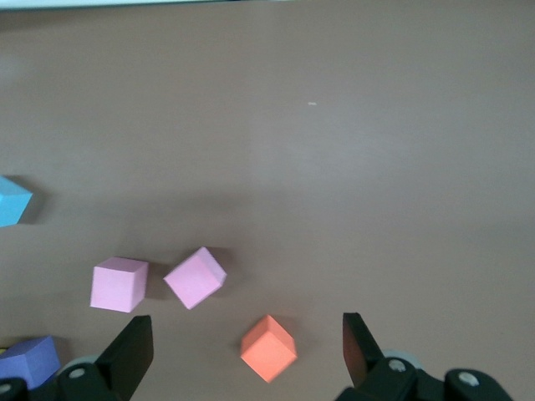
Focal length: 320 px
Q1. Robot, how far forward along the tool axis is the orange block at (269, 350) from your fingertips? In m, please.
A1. 0.302 meters

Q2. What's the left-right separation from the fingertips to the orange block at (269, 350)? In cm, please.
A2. Right by 1.4 centimeters

